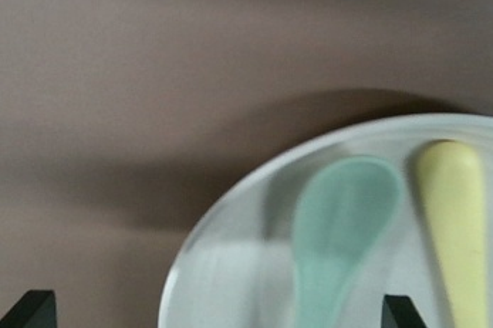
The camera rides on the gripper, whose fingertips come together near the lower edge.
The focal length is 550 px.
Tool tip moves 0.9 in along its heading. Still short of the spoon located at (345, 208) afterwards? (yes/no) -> Yes
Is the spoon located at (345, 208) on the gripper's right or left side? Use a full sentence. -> Measured against the claw, the spoon located at (345, 208) lies right.
